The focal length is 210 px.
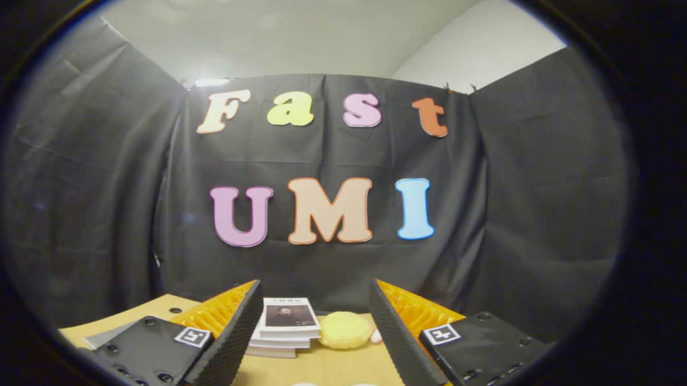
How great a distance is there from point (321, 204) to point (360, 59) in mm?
2325

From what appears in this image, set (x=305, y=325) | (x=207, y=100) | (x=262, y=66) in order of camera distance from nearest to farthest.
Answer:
1. (x=305, y=325)
2. (x=207, y=100)
3. (x=262, y=66)

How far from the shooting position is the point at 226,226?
86.4cm

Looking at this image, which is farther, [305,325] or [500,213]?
[500,213]

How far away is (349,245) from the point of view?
0.894 m

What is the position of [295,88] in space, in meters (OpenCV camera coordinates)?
(-0.256, -0.690, 1.065)

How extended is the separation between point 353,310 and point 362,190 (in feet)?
2.034

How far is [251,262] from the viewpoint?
2.768 feet

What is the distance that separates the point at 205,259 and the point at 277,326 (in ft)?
1.987

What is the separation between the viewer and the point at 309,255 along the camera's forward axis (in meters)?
0.874

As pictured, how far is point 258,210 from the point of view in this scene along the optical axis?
0.894 meters

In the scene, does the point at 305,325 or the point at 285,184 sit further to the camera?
the point at 285,184

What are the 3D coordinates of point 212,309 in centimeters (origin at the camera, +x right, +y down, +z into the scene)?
(-7.2, 7.5, 8.6)

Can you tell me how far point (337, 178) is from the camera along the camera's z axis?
95.7cm

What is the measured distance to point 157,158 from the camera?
0.786 m

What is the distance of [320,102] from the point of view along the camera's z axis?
3.421ft

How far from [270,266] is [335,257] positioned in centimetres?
28.9

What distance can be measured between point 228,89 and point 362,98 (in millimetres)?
812

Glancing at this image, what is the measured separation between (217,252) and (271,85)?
109.4 cm

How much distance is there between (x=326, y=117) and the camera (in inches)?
40.47

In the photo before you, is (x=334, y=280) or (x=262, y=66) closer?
(x=334, y=280)

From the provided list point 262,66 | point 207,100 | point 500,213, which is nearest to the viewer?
point 500,213

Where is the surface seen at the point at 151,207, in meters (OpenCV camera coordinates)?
(-0.940, 0.073, 0.737)
